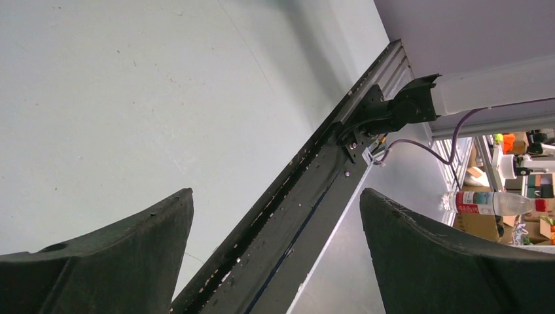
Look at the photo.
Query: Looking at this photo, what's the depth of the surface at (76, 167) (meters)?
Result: 0.253 meters
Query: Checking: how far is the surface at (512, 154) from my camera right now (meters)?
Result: 1.254 meters
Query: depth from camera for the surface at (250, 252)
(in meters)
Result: 0.371 meters
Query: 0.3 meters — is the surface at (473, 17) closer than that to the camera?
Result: No
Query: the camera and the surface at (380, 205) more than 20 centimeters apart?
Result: No
